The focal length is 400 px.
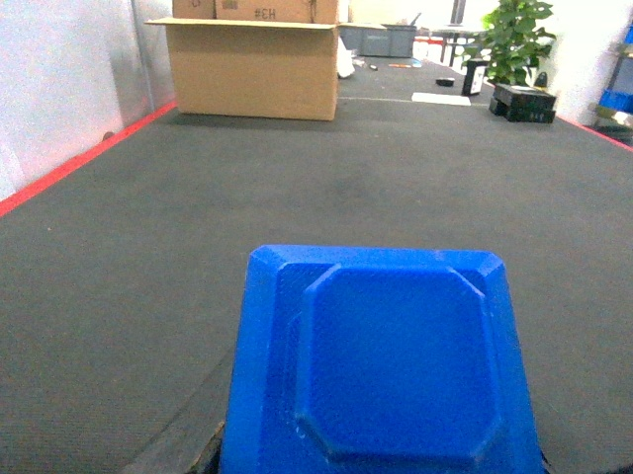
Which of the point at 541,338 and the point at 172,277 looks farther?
the point at 172,277

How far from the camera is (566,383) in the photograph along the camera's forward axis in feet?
1.192

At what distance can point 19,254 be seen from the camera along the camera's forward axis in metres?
0.519

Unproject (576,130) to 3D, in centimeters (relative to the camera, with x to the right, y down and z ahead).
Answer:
(74.7, -35.0, 118.2)

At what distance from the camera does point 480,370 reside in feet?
0.206

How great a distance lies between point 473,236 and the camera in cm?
59.9

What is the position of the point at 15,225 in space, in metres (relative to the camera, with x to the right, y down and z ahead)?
(-0.456, -0.033, 0.586)

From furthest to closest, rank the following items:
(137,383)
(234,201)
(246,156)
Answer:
(246,156) → (234,201) → (137,383)

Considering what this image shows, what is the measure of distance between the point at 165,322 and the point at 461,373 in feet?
1.328

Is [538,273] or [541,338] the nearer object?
[541,338]

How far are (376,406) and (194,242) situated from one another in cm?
53.2

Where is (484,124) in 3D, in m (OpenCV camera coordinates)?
(0.482, -0.374, 1.208)

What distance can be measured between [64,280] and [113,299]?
0.079 m

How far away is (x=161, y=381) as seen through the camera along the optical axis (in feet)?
1.159

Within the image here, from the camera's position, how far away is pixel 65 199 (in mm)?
665

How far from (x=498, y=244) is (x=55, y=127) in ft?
2.782

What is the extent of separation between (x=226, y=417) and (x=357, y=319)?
0.085 ft

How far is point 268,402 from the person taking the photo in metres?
0.061

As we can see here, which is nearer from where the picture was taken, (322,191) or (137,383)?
(137,383)

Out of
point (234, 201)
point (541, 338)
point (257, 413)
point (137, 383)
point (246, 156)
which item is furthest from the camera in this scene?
point (246, 156)

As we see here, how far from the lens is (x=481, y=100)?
1541mm

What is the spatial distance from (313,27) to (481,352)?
1025 millimetres

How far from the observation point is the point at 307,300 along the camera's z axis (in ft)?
0.207
